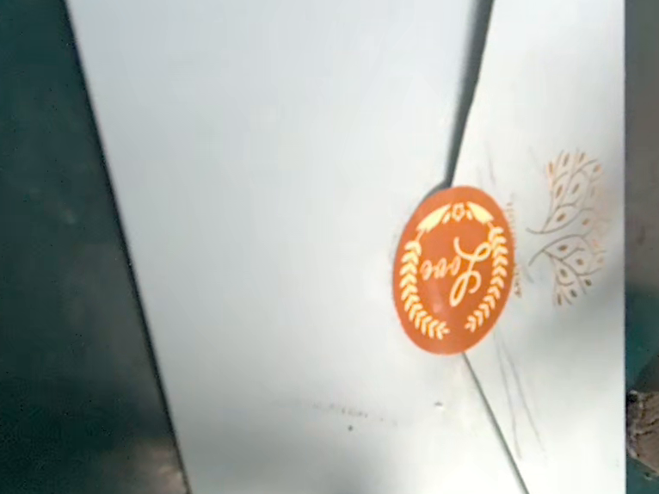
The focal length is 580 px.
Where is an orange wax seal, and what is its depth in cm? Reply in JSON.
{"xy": [455, 248], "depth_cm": 10.9}
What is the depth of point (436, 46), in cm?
9.8
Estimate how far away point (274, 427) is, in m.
0.09
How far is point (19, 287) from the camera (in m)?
0.07
